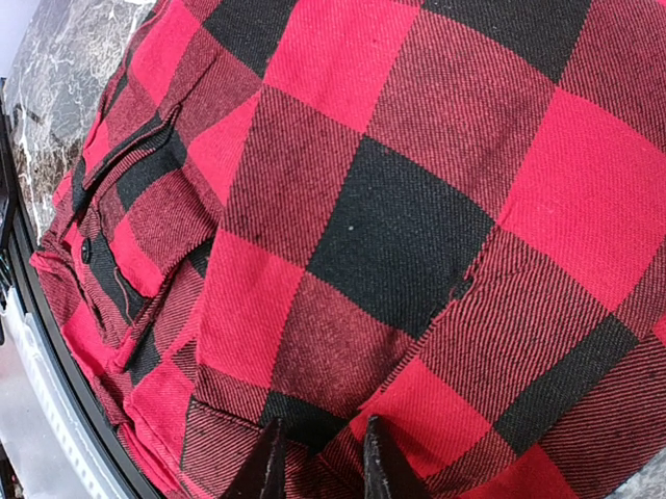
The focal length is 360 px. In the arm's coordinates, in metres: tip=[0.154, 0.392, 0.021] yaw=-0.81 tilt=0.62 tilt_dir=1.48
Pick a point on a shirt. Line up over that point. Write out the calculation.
Shirt: pixel (343, 212)
Spot straight below the gripper: (325, 430)
Error right in the picture ~ 0.008 m
Error up in the picture ~ 0.061 m
Picture right, in the arm's axes = (cos(yaw), sin(yaw)) = (cos(-0.81), sin(-0.81)) = (0.689, -0.724)
Picture up, in the arm's axes = (-sin(yaw), cos(yaw)) = (0.724, 0.689)
Move = error right * picture right + error up * picture up = 0.008 * (0.689, -0.724) + 0.061 * (0.724, 0.689) = (0.050, 0.036) m
Goal = tip + move = (0.154, 0.392) + (0.050, 0.036) = (0.204, 0.428) m
Length of the move = sqrt(0.050**2 + 0.036**2) = 0.062 m
Already lined up (within 0.02 m)? 0.062 >= 0.02, so no
